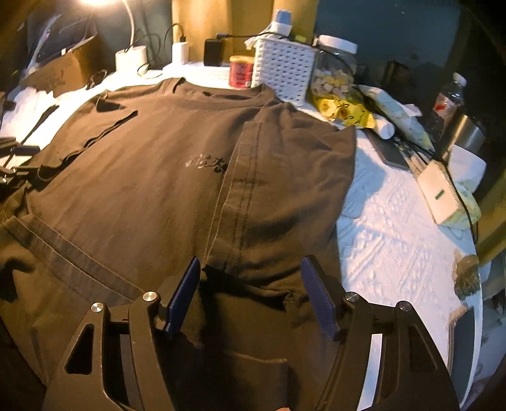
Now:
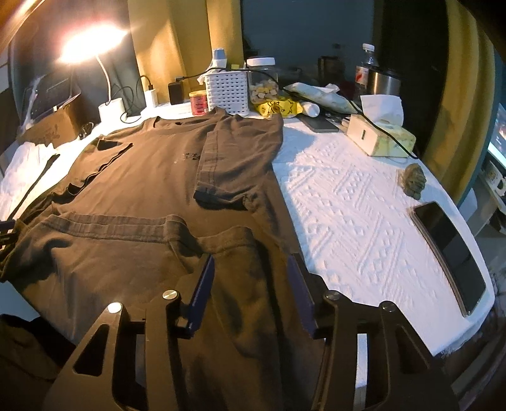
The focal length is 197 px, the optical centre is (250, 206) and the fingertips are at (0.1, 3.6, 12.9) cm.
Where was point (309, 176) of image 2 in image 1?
[376, 252]
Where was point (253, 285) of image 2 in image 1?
out of view
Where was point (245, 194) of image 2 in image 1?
[291, 287]
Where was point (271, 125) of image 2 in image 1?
[340, 142]
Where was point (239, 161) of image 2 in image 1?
[289, 200]
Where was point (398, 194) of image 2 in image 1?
[449, 293]
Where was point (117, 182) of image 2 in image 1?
[98, 177]
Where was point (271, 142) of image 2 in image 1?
[340, 175]
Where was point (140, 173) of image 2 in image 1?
[131, 170]
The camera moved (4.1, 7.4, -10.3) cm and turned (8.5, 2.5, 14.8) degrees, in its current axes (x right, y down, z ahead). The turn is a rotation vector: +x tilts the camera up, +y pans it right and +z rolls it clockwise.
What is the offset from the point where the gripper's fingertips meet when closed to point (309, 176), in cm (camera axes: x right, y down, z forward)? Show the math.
Match in image 1: (376, 252)
Lens distortion: large, but it mostly cancels out here
With the camera's turn undone = (376, 252) rotated by (-8.5, -2.5, -14.8) degrees = (379, 248)
Parallax in y = 248 − 176 = 72 px
Pixels from centre = 248 − 206 = 42 px
Depth = (focal length × move down − pixels from centre × move ahead) / parallax = (197 × 7.4 − 42 × (-10.3)) / 72 = (1457.8 − (-432.6)) / 72 = 1890.4 / 72 = 26.3 cm
Right of the camera ≈ 8.1 cm
Down from the camera ≈ -4.1 cm
From the fingertips = (right, down, depth) − fingertips = (8.1, -4.1, 26.3) − (0.1, 3.6, 12.9) = (8.0, -7.7, 13.4) cm
Would the fingertips close on that exact spot? no
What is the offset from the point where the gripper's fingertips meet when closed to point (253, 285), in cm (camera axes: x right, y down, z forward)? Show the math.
Match in image 1: out of view, so can't triangulate
Depth ≈ 14.4 cm
Right of the camera ≈ 0.2 cm
Down from the camera ≈ 6.1 cm
From the fingertips = (right, down, depth) − fingertips = (0.2, 6.1, 14.4) − (0.1, 3.6, 12.9) = (0.1, 2.5, 1.5) cm
Would the fingertips close on that exact spot? no
